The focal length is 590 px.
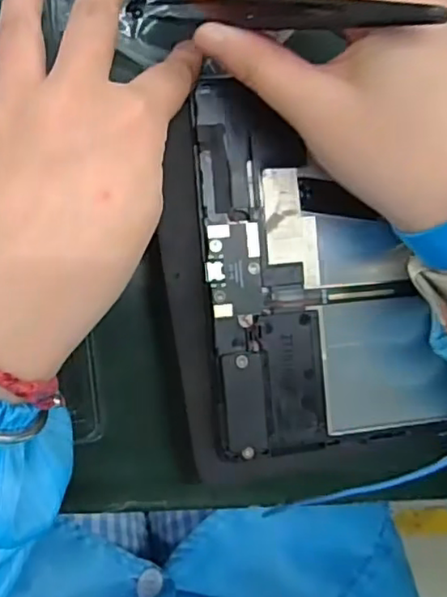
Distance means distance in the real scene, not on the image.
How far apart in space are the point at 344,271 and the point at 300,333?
33 millimetres

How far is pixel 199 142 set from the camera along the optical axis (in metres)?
0.225

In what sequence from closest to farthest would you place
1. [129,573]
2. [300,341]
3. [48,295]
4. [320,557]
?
[48,295], [300,341], [129,573], [320,557]

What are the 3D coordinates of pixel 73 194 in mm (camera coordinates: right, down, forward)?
(-46, -31, 170)

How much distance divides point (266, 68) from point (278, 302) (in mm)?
89

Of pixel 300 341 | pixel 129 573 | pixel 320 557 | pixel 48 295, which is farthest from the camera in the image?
pixel 320 557

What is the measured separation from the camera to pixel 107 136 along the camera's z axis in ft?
0.585

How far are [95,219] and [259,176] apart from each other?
0.083m

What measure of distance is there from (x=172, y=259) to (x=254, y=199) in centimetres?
4.0

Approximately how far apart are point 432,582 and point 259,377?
1088 mm

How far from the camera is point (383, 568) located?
0.473m

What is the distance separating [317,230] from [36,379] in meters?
0.131

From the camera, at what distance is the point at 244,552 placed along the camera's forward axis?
1.404ft

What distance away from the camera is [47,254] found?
165mm

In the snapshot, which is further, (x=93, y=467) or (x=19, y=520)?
(x=93, y=467)

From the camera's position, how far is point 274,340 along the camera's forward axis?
241mm

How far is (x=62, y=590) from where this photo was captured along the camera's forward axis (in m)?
0.388

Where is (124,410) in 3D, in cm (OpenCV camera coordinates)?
(-4.4, 4.7, 25.4)

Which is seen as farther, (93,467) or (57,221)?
(93,467)

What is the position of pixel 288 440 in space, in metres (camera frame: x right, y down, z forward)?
(0.023, 0.055, 0.247)

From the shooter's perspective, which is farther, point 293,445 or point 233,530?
point 233,530

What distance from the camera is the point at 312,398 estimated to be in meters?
0.249

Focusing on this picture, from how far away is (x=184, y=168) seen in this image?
0.231 metres
